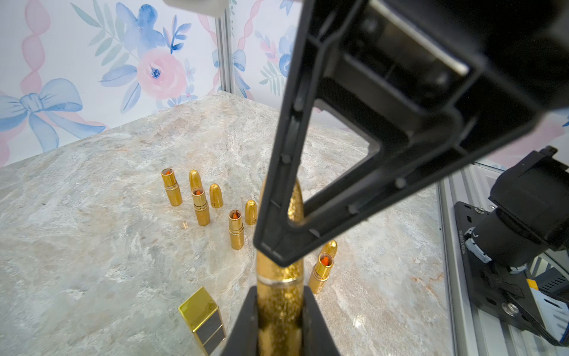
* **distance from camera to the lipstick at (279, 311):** 2.8 inches.
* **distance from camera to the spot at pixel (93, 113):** 18.0 inches.
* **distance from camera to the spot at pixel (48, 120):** 15.8 inches.
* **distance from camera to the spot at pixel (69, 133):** 17.1 inches.
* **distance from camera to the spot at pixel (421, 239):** 12.6 inches.
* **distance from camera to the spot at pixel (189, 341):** 7.9 inches.
